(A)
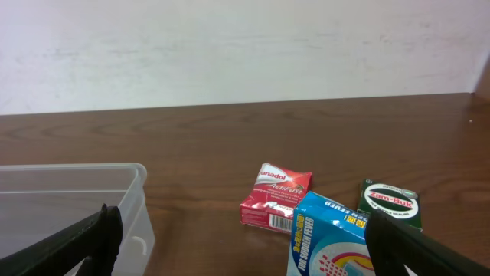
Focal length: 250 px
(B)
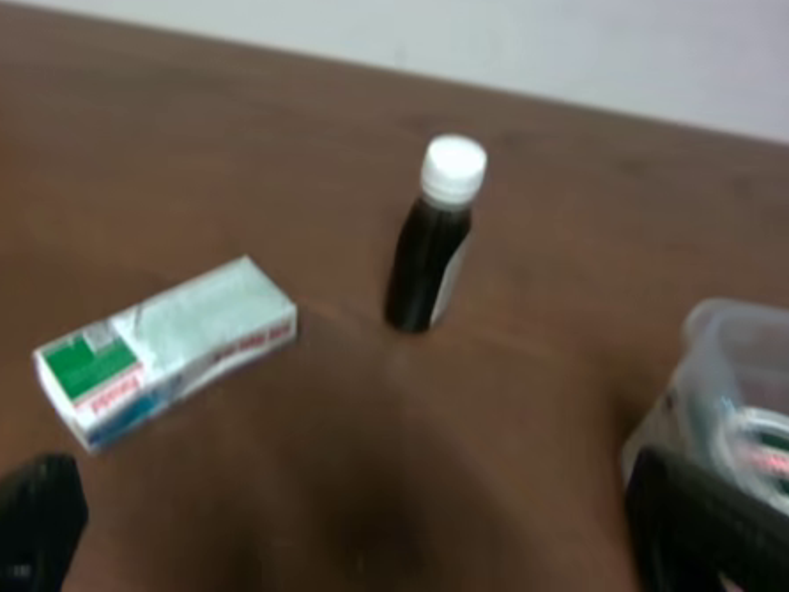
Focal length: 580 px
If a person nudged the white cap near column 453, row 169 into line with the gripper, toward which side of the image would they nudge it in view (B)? Left.
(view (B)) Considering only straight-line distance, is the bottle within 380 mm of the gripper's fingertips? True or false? True.
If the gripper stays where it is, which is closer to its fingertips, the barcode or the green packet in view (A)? The barcode.
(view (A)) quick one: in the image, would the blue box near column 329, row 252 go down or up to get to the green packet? Up.
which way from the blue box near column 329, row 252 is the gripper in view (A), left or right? Left.
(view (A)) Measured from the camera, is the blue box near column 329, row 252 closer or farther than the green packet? Closer.
